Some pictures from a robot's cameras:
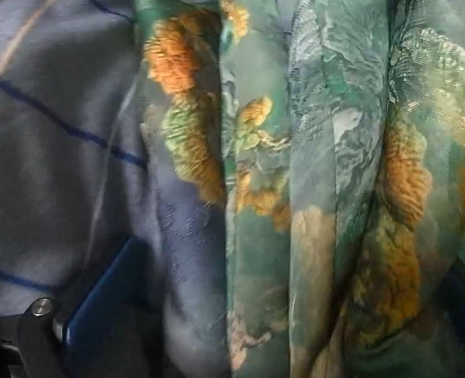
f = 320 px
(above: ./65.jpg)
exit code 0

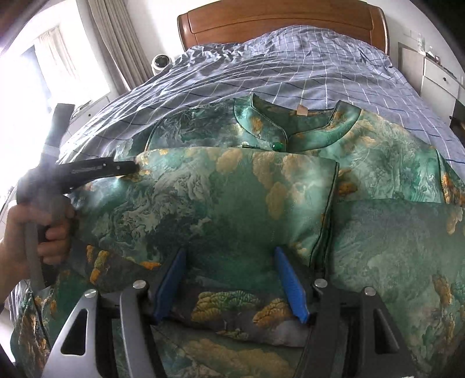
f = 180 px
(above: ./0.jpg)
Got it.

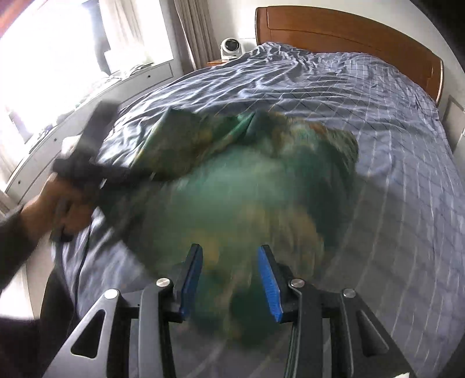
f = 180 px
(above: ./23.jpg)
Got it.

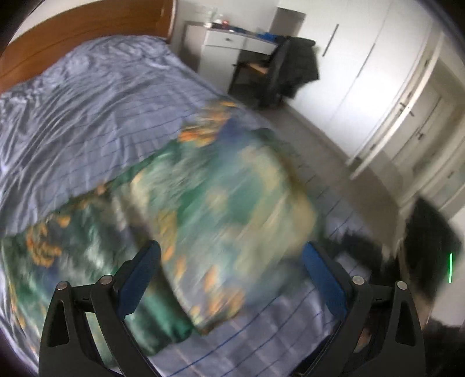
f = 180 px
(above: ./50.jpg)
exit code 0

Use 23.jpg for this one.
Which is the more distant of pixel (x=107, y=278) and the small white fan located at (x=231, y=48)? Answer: The more distant is the small white fan located at (x=231, y=48).
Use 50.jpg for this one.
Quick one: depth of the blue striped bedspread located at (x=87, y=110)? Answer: I'd say 47.2cm.
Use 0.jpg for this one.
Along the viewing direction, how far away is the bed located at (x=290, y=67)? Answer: The bed located at (x=290, y=67) sits about 49.0cm away.
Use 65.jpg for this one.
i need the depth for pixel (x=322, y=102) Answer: It's roughly 8.2cm from the lens.
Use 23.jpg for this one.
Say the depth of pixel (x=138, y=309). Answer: Pixel (x=138, y=309) sits about 6.3cm away.
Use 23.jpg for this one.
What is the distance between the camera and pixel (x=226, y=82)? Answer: It's about 68.0cm away.
